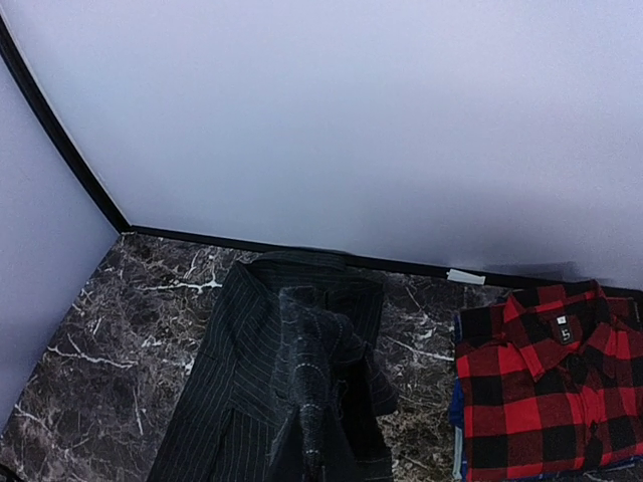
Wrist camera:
Find which of point (303, 255) and point (166, 27) lies farther from the camera.
Options: point (303, 255) | point (166, 27)
point (303, 255)
Find which of point (329, 462) and point (242, 98) lies farther from the camera.
Options: point (242, 98) | point (329, 462)
point (242, 98)
Find which of point (254, 426) and point (461, 31) lies farther from the camera.
Options: point (461, 31) | point (254, 426)
point (254, 426)
From the camera, how far is point (496, 165)?
Options: 18.3cm | 37.7cm
37.7cm
I need the actual distance from point (329, 462) to point (461, 31), not the on-screen one.
Options: 19.0cm | 36.3cm
36.3cm
